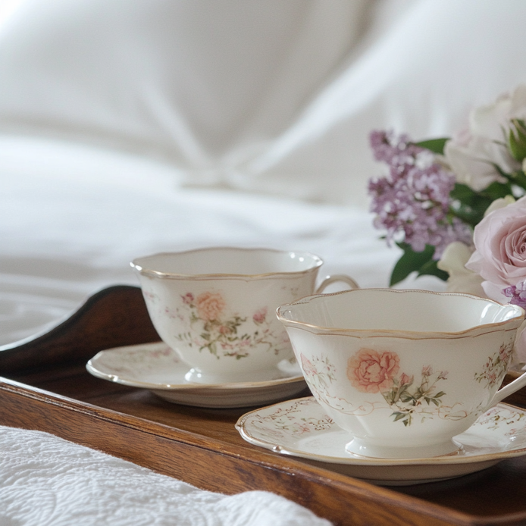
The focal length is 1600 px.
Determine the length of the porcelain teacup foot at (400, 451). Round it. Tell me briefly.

Maybe 2 inches.

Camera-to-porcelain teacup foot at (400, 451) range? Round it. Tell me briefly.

Roughly 28 inches.

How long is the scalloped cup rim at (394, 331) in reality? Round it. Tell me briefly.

Roughly 4 inches at its longest.

